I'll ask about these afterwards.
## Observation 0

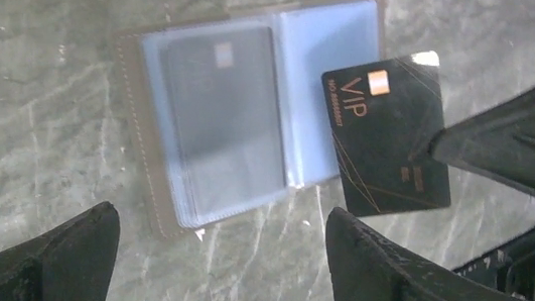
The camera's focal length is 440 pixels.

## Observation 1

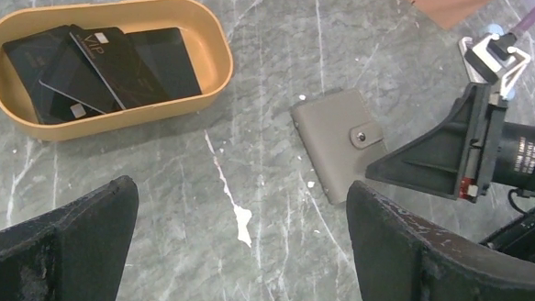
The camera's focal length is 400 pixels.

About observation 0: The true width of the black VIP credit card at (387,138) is 51 mm.
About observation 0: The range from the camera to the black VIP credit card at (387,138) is 217 mm.
